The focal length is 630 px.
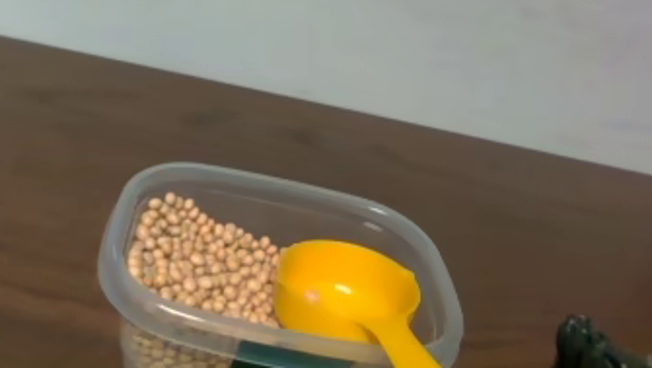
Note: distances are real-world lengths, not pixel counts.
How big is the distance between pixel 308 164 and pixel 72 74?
0.223m

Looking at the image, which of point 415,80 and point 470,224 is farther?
point 415,80

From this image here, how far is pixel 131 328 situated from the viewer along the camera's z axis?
0.842 ft

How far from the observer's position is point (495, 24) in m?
0.619

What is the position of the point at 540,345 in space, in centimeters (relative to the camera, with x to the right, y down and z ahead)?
(12.9, 10.0, 41.7)

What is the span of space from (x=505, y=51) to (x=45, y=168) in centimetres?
43.9

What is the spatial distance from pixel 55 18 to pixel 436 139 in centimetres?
38.5

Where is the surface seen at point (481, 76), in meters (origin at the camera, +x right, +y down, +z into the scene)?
(0.148, -0.104, 0.646)

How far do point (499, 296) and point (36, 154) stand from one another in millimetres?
332

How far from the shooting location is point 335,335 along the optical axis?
0.271m

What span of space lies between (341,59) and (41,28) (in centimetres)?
28.6

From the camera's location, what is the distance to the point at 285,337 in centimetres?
24.6

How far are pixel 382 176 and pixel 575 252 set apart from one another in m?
0.159

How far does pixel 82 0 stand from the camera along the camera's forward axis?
54.9 centimetres

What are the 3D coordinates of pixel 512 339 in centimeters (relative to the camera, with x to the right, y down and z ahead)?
(11.2, 9.5, 41.1)

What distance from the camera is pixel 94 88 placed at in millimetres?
522

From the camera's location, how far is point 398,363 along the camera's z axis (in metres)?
0.246

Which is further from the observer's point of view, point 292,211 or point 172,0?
point 172,0

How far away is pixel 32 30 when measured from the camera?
0.556 metres

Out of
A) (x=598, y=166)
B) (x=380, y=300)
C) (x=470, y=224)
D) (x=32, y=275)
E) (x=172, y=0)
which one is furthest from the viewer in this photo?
(x=598, y=166)

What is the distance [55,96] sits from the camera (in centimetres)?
49.0

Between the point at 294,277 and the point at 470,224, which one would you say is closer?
the point at 294,277

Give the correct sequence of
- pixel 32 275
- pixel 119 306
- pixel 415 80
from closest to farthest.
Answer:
pixel 119 306 → pixel 32 275 → pixel 415 80
